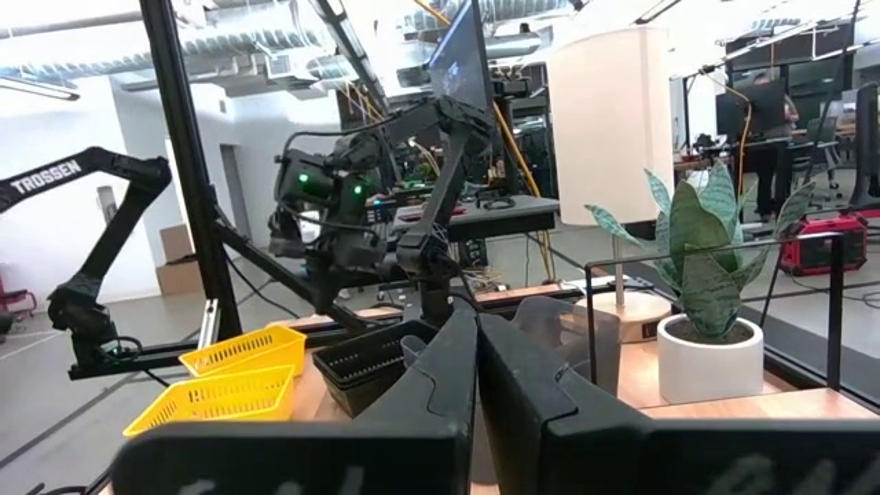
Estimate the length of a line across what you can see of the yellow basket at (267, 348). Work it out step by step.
Actual span ≈ 14.8 cm
Opposite edges: (194, 350), (304, 348)
Apparent span = √((304 − 194)² + (350 − 348)²) = 110 px
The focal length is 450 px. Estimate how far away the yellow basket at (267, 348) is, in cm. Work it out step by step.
Distance from the camera = focal length × actual span ÷ apparent span = 450 × 14.8 ÷ 110 = 60.5 cm
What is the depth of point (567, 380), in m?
0.07
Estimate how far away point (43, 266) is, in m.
3.85
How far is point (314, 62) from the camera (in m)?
4.34
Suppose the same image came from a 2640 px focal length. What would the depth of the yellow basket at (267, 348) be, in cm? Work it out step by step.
Distance from the camera = focal length × actual span ÷ apparent span = 2640 × 14.8 ÷ 110 = 355.2 cm
